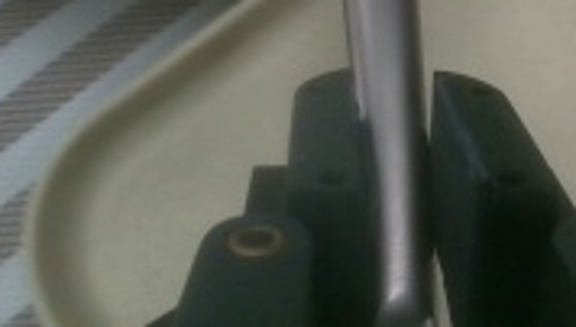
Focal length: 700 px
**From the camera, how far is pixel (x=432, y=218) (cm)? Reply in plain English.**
Seen from the camera, pixel (x=432, y=218) lies at a depth of 9.2 cm.

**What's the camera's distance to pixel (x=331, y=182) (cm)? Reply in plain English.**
Pixel (x=331, y=182) sits 7.8 cm from the camera.

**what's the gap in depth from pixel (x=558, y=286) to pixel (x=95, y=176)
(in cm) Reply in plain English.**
From the viewpoint, pixel (x=95, y=176) is farther than pixel (x=558, y=286) by approximately 9.6 cm.

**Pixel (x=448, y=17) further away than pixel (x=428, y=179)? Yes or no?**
yes

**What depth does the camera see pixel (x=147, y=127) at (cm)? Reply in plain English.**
The camera is separated from pixel (x=147, y=127) by 16.6 cm.

